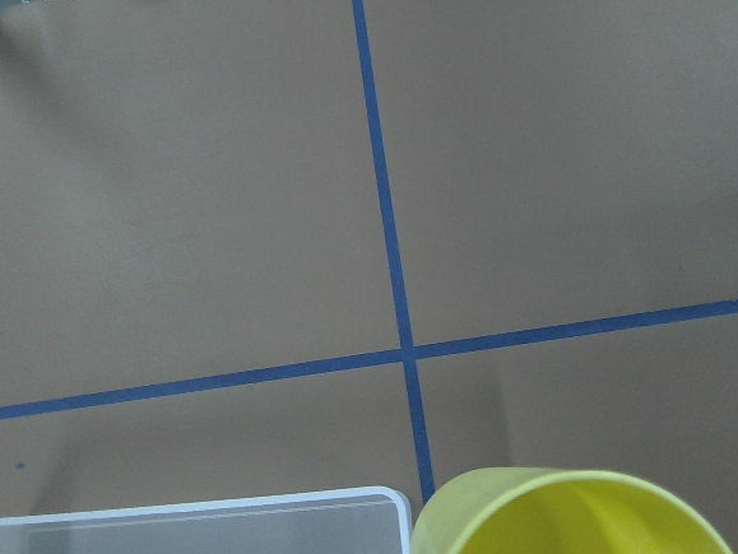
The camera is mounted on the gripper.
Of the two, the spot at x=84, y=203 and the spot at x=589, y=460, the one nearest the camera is the spot at x=589, y=460.
